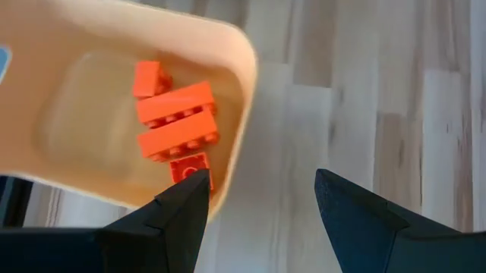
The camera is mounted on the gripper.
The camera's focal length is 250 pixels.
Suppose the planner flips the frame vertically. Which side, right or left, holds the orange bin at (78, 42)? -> Left.
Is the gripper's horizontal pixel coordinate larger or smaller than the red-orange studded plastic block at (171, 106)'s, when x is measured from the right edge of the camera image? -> Smaller.
